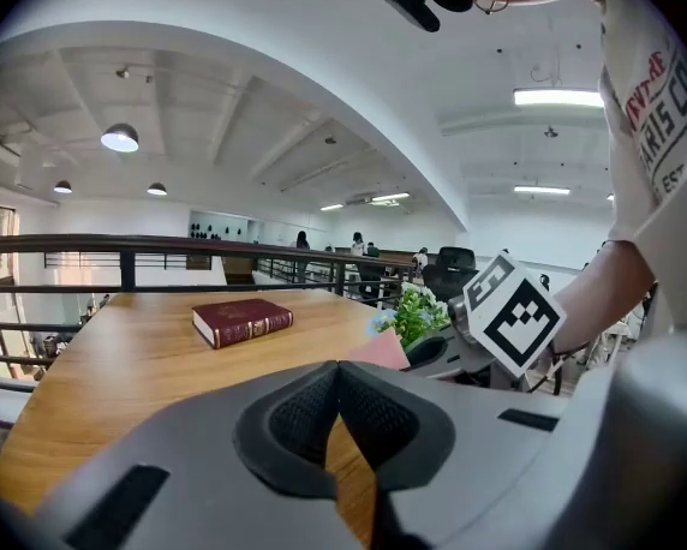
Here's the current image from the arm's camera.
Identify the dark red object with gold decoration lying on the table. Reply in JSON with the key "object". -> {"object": "book"}
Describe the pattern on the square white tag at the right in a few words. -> black-and-white blocky marker pattern
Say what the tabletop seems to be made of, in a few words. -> light brown wood
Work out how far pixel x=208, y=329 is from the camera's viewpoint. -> 0.306 m
